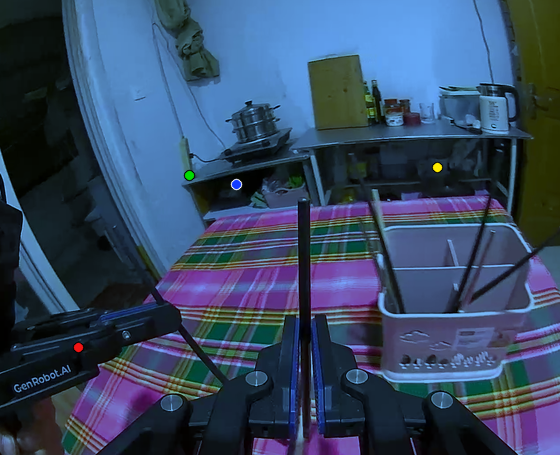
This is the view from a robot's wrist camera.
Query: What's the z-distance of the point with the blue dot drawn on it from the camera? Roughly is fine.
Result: 164 centimetres
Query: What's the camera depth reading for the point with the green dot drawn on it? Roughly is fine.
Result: 152 centimetres
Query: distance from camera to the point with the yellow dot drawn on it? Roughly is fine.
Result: 136 centimetres
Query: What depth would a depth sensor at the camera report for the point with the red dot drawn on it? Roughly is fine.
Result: 9 centimetres
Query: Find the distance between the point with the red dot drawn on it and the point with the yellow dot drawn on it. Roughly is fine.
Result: 166 centimetres
